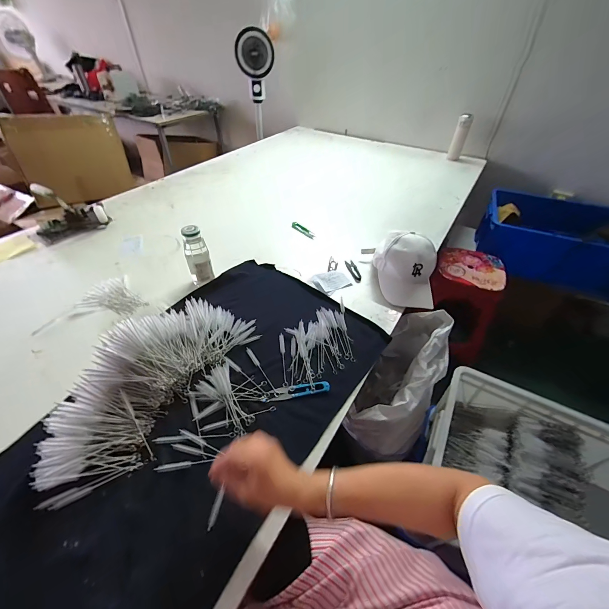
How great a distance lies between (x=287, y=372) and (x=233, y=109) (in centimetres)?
206.3

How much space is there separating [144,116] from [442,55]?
1.590 meters

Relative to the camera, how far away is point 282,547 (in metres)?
0.452

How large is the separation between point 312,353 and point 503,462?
550mm

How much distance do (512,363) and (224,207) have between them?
138.1 cm

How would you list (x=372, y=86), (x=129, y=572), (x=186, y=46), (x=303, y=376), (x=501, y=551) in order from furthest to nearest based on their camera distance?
(x=186, y=46) > (x=372, y=86) > (x=303, y=376) > (x=129, y=572) > (x=501, y=551)

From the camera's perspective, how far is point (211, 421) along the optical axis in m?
0.517

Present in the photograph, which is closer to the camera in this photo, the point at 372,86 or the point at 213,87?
the point at 372,86

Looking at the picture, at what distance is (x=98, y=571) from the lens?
367 millimetres

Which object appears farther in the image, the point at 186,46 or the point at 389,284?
the point at 186,46

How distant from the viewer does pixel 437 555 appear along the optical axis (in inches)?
18.15

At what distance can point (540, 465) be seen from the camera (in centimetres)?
67.6

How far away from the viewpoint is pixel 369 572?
1.359ft

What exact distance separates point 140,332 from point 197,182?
2.829ft

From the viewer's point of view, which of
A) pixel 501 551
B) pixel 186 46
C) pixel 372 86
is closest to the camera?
pixel 501 551

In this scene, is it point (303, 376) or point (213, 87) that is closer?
point (303, 376)

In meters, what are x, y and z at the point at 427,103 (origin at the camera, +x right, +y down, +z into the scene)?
(0.562, -0.919, 1.324)

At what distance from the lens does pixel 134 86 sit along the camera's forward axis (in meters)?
1.930

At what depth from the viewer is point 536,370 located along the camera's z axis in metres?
1.224

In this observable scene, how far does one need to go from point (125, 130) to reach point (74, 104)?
0.646m

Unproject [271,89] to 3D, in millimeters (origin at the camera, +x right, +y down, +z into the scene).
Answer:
(-193, -1268, 1707)

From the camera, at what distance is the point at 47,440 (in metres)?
0.432

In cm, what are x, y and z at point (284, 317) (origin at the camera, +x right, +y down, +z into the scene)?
(-4.8, 3.2, 68.9)
